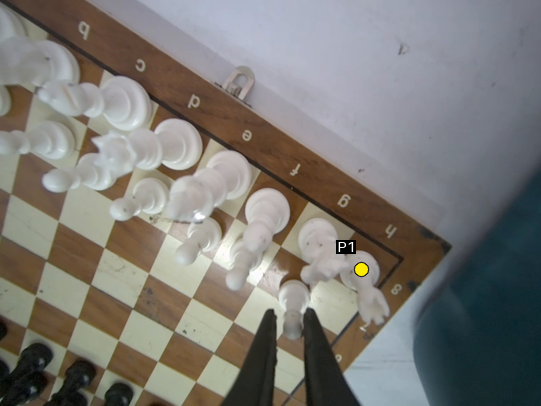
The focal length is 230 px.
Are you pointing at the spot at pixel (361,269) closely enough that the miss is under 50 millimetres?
yes
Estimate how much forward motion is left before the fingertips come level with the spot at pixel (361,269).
12 millimetres
